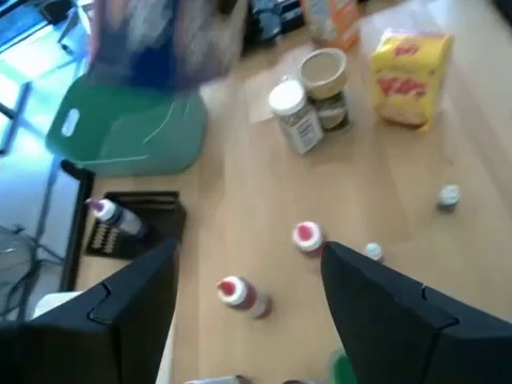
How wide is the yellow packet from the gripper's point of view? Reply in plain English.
In reality, the yellow packet is 7.5 cm wide.
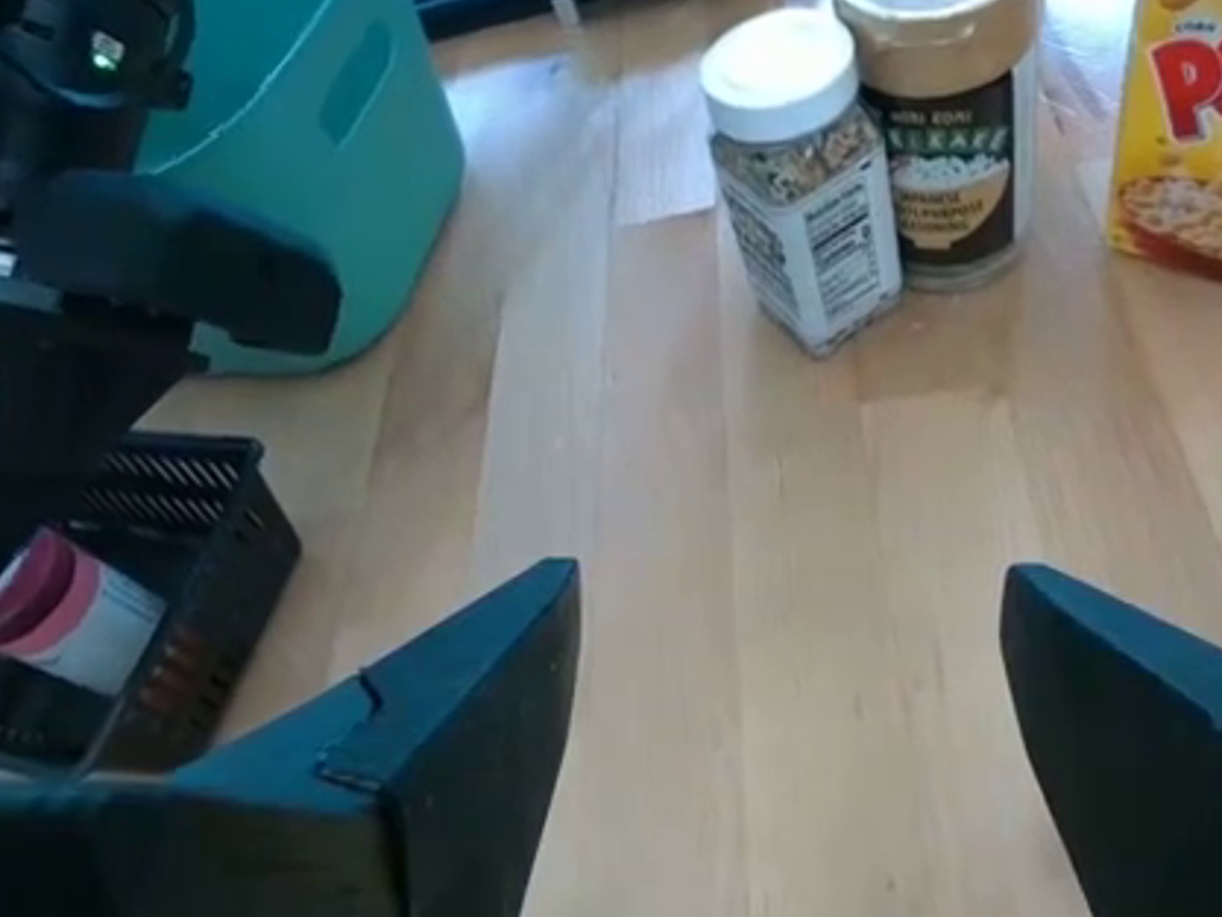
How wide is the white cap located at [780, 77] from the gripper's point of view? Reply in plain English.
In reality, the white cap located at [780, 77] is 4.2 cm wide.
